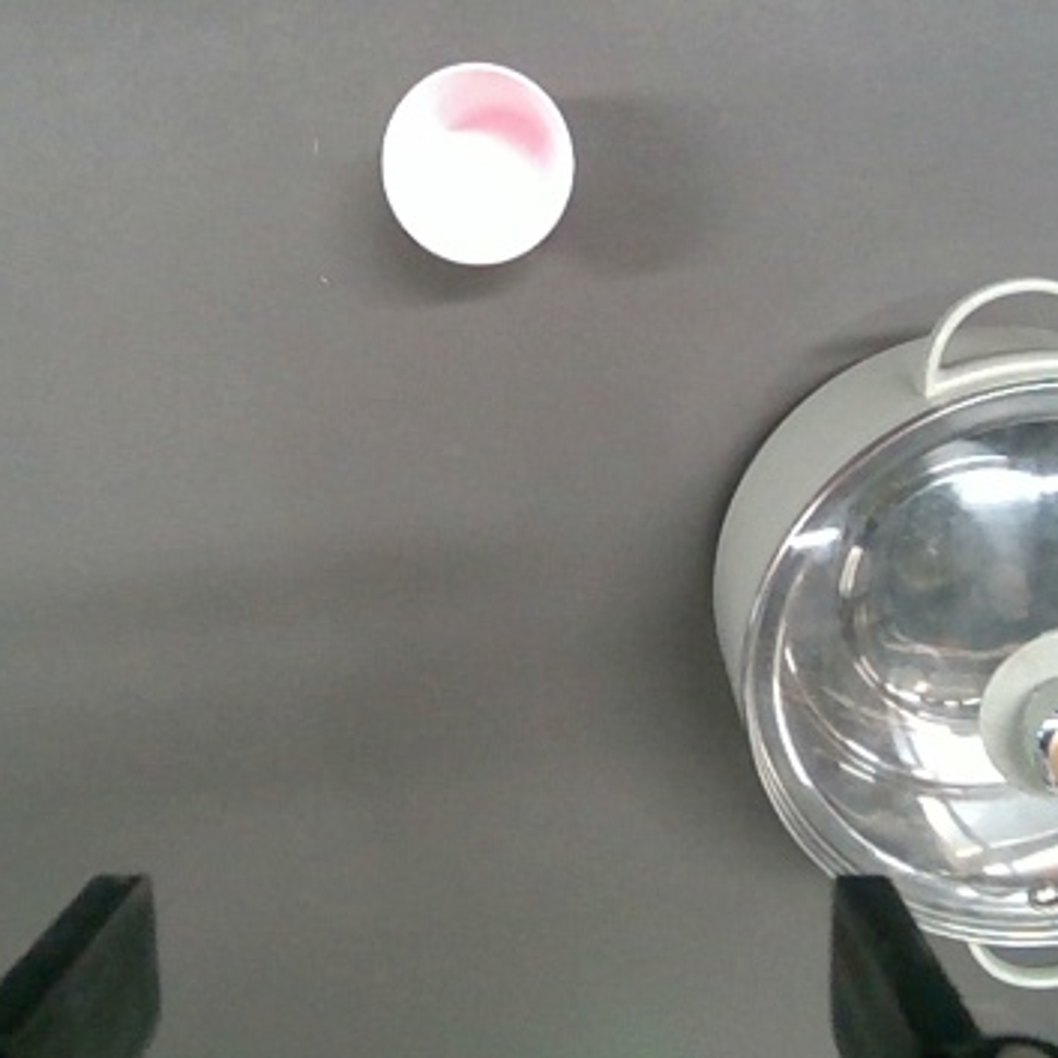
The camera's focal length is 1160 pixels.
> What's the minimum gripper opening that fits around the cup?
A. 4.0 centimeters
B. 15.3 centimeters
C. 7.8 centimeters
C
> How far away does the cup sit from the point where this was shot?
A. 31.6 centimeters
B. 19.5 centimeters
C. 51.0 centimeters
C
